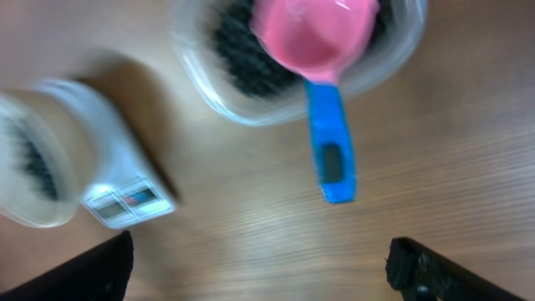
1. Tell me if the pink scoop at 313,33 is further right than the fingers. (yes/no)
Yes
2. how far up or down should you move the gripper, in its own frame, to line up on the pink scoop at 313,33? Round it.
Up 0.07 m
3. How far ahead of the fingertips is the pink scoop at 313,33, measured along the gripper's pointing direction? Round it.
Approximately 0.13 m
